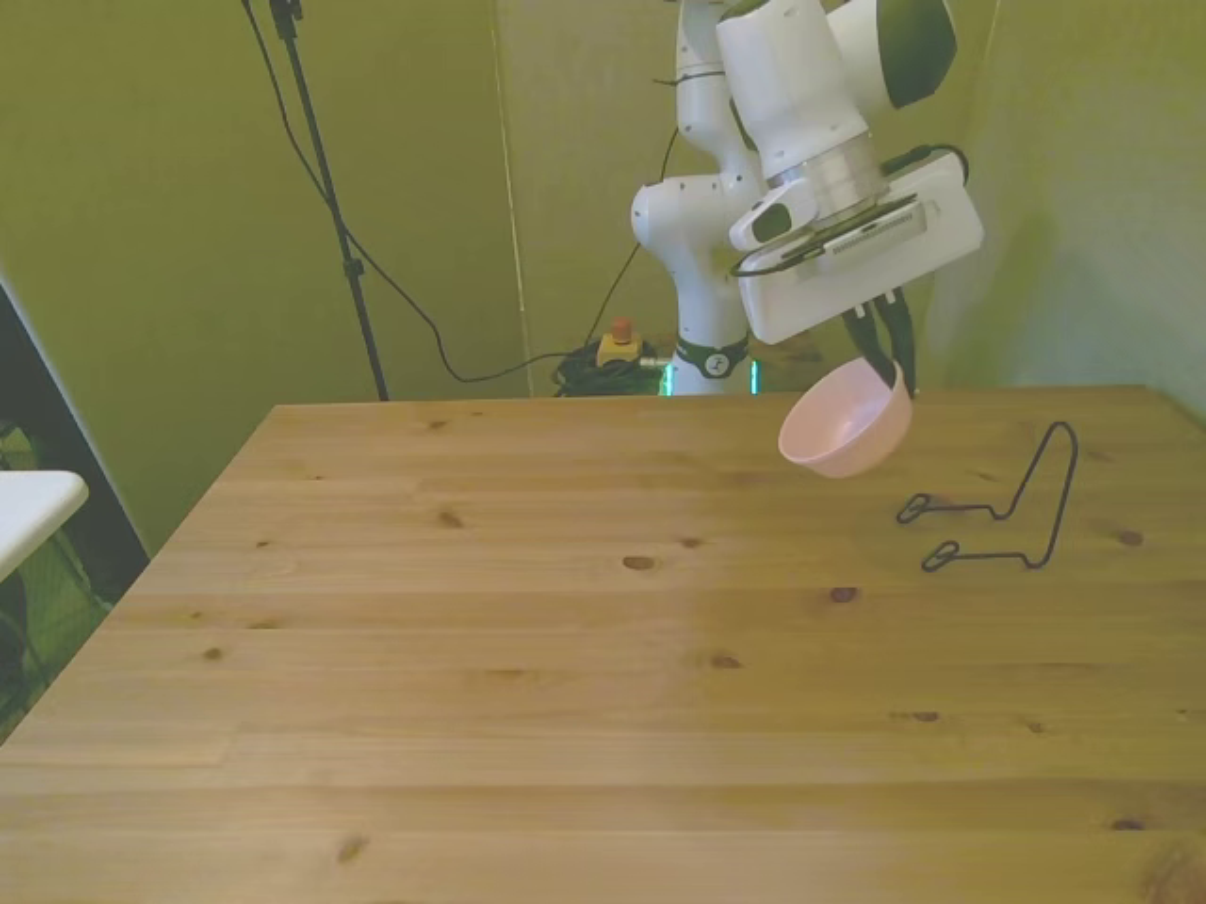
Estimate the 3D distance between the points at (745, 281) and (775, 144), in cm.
10.6
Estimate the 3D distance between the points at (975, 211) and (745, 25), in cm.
23.3
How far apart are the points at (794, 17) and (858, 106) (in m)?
0.115
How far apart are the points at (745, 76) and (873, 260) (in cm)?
17.7
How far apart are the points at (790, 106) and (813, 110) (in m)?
0.017
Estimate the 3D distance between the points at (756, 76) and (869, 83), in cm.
11.7
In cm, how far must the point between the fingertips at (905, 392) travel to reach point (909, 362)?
3.1
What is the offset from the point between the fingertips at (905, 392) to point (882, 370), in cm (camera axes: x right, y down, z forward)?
-2.6, -1.8, -1.6
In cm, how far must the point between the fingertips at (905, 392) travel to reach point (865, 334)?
6.9
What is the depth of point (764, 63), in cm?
54.9
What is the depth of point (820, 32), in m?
0.547
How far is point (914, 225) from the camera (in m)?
0.599
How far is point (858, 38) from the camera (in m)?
0.597
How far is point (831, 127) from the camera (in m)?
0.559
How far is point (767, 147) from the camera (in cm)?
58.3
